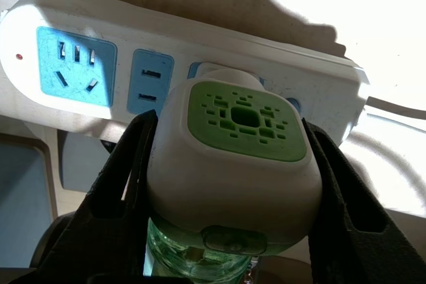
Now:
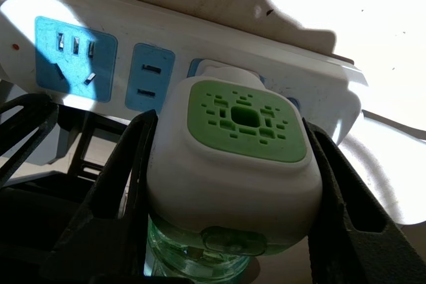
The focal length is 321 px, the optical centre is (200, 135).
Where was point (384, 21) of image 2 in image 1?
[380, 41]
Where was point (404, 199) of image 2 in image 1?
out of view
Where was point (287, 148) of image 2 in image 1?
on the gripper
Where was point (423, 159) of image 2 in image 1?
out of view
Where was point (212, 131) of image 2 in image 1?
on the gripper
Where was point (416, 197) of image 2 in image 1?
out of view
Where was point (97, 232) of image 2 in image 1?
on the gripper
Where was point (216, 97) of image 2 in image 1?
on the gripper
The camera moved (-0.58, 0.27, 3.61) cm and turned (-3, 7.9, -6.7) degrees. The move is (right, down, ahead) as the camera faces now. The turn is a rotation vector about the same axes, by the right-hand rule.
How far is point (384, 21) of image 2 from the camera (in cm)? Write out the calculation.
In image 1: (380, 41)
Lens distortion: small
Corrected for the turn = (380, 41) rotated by (3, -7.9, 6.7) degrees = (338, 48)
Parallax in x = 338 - 384 = -46 px
Pixels from centre = 338 - 200 = 138 px
Depth = (focal length * move right - pixels from centre * move ahead) / parallax = (321 * (-0.58) - 138 * 3.61) / (-46) = (-186.18 - 498.18) / (-46) = -684.36 / (-46) = 14.9 cm
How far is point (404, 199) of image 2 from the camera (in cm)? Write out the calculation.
In image 1: out of view, so can't triangulate
Depth by eye ~ 22.5 cm
